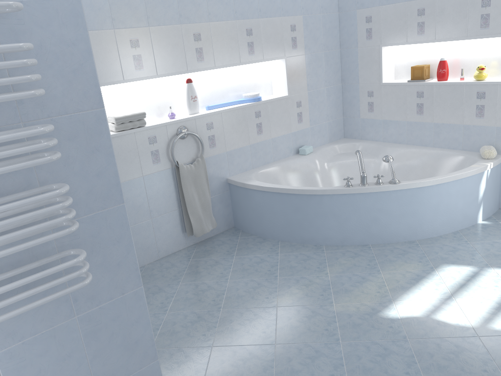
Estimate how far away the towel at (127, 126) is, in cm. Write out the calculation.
Edge pixels: (109, 128), (146, 123)
Real size ≈ 26.4 cm
Apparent size = sqrt((146 - 109)^2 + (128 - 123)^2) = 37 px
Focal length ≈ 430 px
Distance from the camera = focal length * real size / apparent size = 430 * 26.4 / 37 = 306.8 cm
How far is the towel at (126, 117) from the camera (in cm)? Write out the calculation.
Edge pixels: (108, 121), (145, 112)
Real size ≈ 27.2 cm
Apparent size = sqrt((145 - 108)^2 + (121 - 112)^2) = 38 px
Distance from the camera = focal length * real size / apparent size = 430 * 27.2 / 38 = 307.8 cm
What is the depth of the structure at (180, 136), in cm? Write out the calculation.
Edge pixels: (171, 156), (202, 141)
Real size ≈ 26.3 cm
Apparent size = sqrt((202 - 171)^2 + (156 - 141)^2) = 34 px
Distance from the camera = focal length * real size / apparent size = 430 * 26.3 / 34 = 332.6 cm
